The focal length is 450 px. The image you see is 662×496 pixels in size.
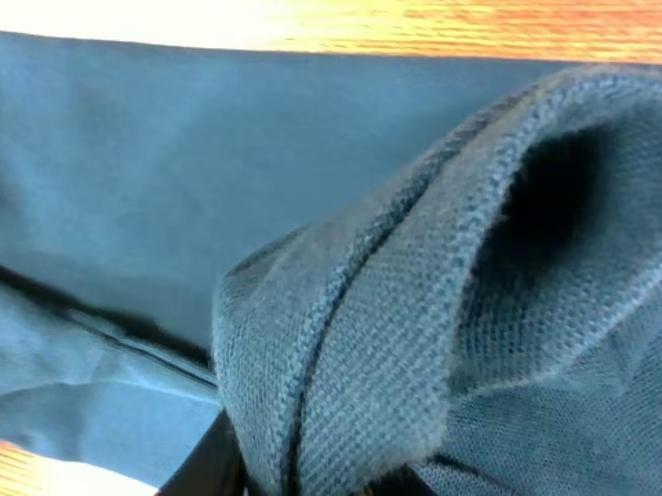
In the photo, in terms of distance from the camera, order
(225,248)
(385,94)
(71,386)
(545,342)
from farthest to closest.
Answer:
1. (71,386)
2. (225,248)
3. (385,94)
4. (545,342)

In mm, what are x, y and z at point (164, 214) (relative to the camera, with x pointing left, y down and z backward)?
(70, -14, -184)

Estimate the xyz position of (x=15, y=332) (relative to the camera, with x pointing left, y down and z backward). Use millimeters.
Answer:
(142, 38, -192)

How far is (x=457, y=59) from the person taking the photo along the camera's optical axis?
14.7cm

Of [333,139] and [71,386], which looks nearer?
[333,139]

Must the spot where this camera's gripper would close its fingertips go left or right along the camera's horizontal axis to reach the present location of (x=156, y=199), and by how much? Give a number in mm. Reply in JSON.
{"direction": "left", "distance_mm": 67}

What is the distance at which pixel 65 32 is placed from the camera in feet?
0.569

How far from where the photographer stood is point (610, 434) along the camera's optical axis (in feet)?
0.535

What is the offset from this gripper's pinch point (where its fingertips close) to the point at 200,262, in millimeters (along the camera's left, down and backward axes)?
(48, -29, -89)

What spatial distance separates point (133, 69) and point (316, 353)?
0.153 meters

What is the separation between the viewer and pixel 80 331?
0.636ft

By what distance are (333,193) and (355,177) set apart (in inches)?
0.40

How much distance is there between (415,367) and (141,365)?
0.159 metres

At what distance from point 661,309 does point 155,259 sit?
186 mm

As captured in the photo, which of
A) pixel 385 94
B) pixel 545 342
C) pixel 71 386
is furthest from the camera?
pixel 71 386

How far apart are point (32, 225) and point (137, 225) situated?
5.4 centimetres

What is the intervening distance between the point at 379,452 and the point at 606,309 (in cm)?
7.0

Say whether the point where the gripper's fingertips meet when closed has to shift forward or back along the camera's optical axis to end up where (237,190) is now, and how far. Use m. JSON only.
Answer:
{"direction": "forward", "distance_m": 0.080}

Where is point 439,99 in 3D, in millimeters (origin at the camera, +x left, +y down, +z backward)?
(-36, -49, -151)

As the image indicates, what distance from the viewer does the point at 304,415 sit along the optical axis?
0.230 ft

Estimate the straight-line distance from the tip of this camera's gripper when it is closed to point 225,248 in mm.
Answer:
99

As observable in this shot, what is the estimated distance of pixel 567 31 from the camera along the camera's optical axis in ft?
0.457

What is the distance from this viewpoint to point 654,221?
0.345 ft

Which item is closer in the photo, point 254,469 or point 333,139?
point 254,469

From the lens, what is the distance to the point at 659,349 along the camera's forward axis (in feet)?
0.502

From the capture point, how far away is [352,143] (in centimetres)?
16.1

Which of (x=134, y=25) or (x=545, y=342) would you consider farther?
(x=134, y=25)
